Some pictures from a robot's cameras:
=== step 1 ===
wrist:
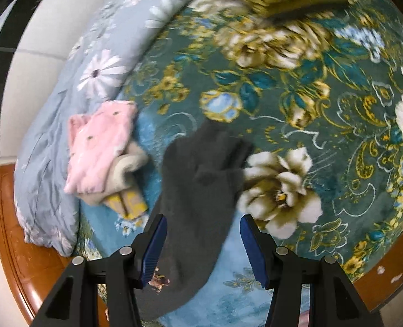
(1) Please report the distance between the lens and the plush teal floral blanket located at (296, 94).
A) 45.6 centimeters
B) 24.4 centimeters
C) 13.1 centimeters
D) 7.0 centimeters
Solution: B)
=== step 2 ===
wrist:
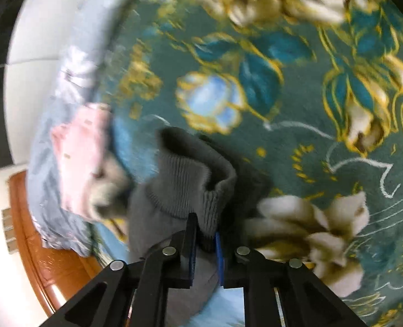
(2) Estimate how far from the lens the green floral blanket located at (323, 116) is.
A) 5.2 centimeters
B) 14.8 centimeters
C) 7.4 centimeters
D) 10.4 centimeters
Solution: D)
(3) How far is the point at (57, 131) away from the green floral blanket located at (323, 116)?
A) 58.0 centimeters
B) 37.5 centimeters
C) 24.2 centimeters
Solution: A)
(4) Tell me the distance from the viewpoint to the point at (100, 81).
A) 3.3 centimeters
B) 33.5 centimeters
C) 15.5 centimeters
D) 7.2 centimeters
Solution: B)
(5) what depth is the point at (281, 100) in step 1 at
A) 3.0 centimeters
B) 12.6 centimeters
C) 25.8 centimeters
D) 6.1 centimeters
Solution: C)
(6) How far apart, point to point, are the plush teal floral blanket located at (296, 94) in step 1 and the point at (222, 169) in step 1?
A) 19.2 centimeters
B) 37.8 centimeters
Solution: A)
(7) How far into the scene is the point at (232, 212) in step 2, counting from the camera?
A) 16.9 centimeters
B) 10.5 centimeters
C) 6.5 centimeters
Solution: A)
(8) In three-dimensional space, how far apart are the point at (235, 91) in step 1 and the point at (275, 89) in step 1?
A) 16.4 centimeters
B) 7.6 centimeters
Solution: B)
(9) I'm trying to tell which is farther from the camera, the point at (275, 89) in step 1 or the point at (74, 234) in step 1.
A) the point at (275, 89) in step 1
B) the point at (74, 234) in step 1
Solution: B)
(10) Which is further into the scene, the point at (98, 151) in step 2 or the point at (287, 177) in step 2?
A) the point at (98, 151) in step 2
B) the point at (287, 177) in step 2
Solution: A)
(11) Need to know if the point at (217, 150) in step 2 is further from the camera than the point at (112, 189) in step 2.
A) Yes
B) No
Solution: B)
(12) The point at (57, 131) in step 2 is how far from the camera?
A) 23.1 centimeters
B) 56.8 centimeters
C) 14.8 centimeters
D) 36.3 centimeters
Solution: D)
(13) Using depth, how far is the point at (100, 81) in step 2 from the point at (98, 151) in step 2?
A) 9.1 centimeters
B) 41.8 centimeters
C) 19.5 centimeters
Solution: C)
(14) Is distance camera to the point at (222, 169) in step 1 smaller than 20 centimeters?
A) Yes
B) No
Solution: B)
